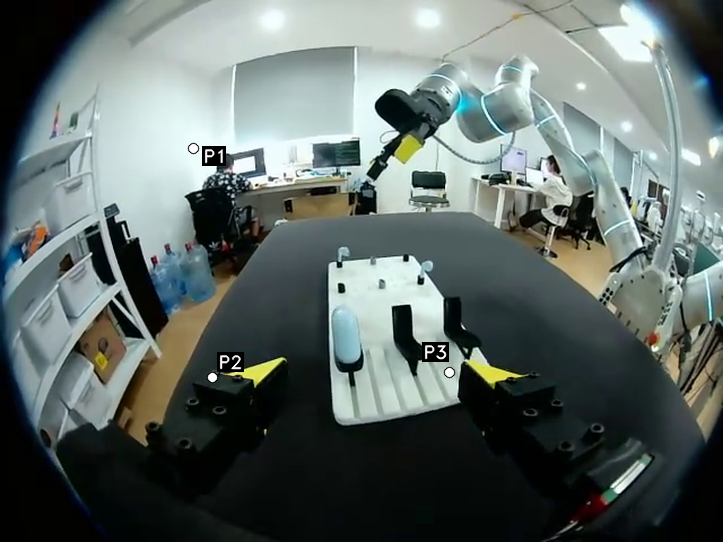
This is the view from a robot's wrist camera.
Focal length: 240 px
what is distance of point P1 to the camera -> 177.6 cm
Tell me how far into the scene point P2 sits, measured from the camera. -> 6.8 cm
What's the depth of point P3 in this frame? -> 21.0 cm
